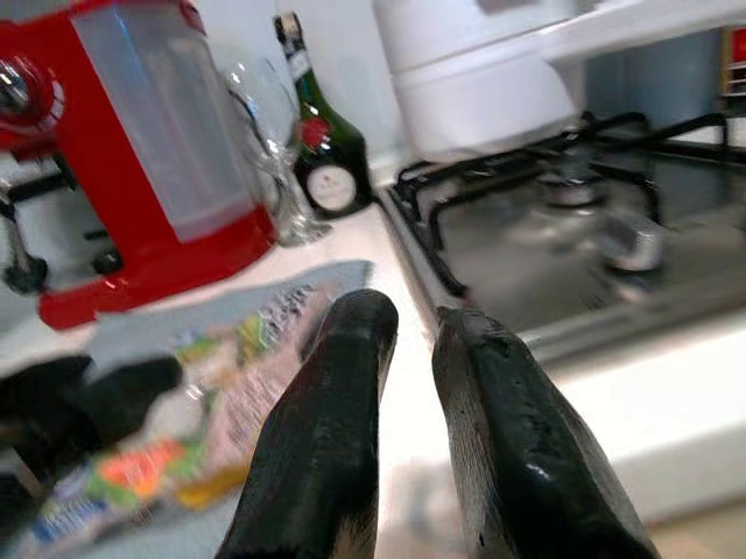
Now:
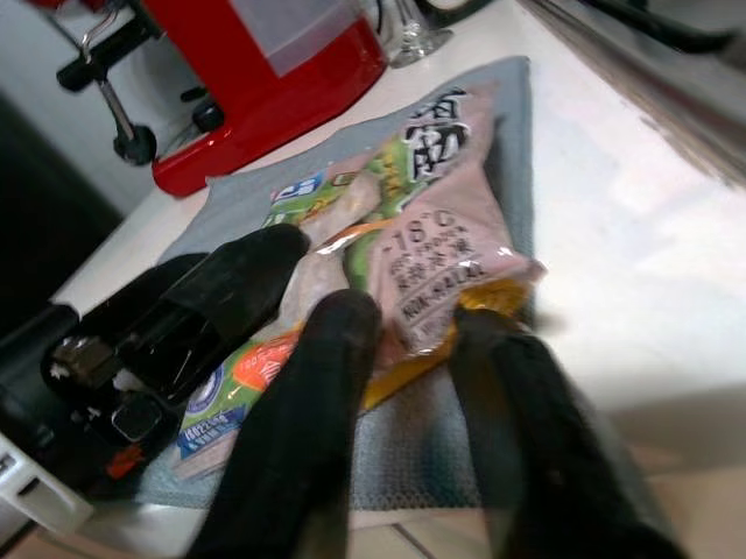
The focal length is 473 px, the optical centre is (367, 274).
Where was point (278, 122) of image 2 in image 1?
[172, 277]
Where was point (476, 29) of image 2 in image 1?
[348, 229]
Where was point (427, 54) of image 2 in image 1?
[309, 241]
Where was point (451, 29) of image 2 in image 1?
[332, 225]
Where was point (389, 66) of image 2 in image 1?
[279, 245]
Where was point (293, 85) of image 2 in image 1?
[192, 249]
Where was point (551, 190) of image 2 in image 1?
hidden
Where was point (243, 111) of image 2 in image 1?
[142, 263]
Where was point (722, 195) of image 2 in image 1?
hidden
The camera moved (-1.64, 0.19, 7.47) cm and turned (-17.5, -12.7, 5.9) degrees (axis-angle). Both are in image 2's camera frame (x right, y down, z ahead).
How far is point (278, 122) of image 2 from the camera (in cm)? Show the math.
In image 1: (172, 277)
Lens distortion: small
With the camera's turn undone = (172, 277) rotated by (17.5, 12.7, -5.9) degrees = (275, 147)
Disparity in y = 147 - 122 = 25 px
Pixels from centre = 147 - 274 = -127 px
Depth = (focal length * move down - pixels from centre * move ahead) / disparity = (473 * 0.19 - (-127) * 7.47) / 25 = (89.87 - (-948.69)) / 25 = 1038.56 / 25 = 41.5 cm
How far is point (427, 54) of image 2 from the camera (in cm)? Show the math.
In image 1: (309, 241)
Lens distortion: small
With the camera's turn undone = (309, 241) rotated by (17.5, 12.7, -5.9) degrees = (403, 89)
Disparity in y = 89 - 54 = 35 px
Pixels from centre = 89 - 274 = -185 px
Depth = (focal length * move down - pixels from centre * move ahead) / disparity = (473 * 0.19 - (-185) * 7.47) / 35 = (89.87 - (-1381.95)) / 35 = 1471.82 / 35 = 42.1 cm
